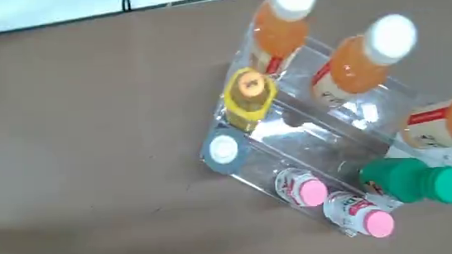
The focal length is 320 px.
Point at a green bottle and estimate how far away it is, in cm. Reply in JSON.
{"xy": [405, 179], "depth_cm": 43.4}
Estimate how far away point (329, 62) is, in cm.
37.2
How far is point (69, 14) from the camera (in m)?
0.667
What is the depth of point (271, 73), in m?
0.447
